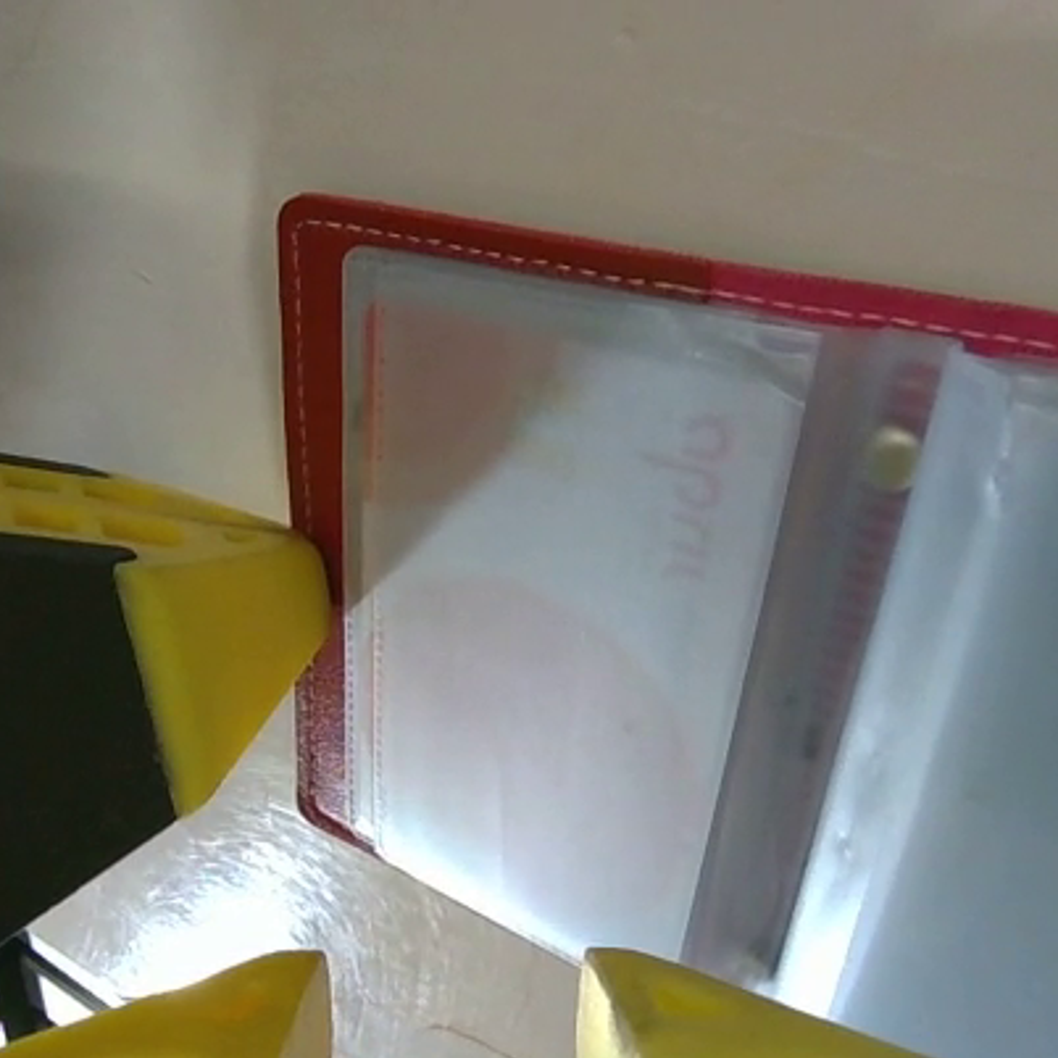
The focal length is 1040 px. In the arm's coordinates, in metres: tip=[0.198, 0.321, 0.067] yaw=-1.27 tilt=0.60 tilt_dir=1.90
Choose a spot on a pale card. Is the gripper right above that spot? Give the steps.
Pale card: at (580, 606)
Where the gripper would land: (669, 760)
Offset right in the image ≈ -0.013 m
Offset up in the image ≈ 0.018 m
Image right, in the arm's axes = (cos(yaw), sin(yaw)) = (cos(-1.27), sin(-1.27)) = (0.296, -0.955)
Image up, in the arm's axes = (-sin(yaw), cos(yaw)) = (0.955, 0.296)
Move = offset right × image right + offset up × image up = -0.013 × (0.296, -0.955) + 0.018 × (0.955, 0.296) = (0.013, 0.018) m
Goal = tip + move = (0.198, 0.321) + (0.013, 0.018) = (0.211, 0.339) m
Length of the move = √(0.013² + 0.018²) = 0.022 m
Lined up (within 0.02 m)? 0.022 ≥ 0.02, so no
